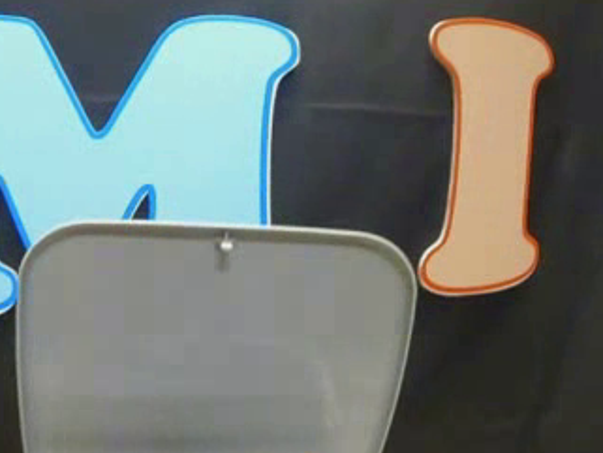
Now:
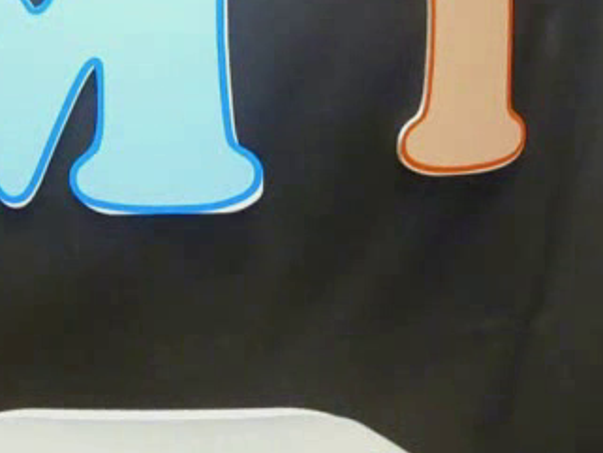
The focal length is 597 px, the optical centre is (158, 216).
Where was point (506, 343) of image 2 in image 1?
[511, 441]
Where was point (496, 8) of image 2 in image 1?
[518, 139]
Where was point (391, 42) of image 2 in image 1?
[418, 172]
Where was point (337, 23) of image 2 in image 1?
[370, 153]
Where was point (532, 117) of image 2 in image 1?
[545, 238]
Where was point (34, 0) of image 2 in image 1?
[96, 125]
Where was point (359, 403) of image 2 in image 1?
out of view
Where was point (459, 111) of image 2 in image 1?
[477, 237]
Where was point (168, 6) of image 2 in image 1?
[218, 136]
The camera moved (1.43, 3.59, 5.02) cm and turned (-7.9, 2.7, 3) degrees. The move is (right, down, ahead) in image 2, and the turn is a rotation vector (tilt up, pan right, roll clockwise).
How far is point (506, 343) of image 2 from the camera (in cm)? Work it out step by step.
Same point in image 1: (511, 441)
Lens distortion: too large to triangulate
Depth by eye ~ 55.9 cm
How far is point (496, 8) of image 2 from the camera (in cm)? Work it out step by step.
Same point in image 1: (518, 139)
Lens distortion: too large to triangulate
Depth by eye ~ 46.1 cm
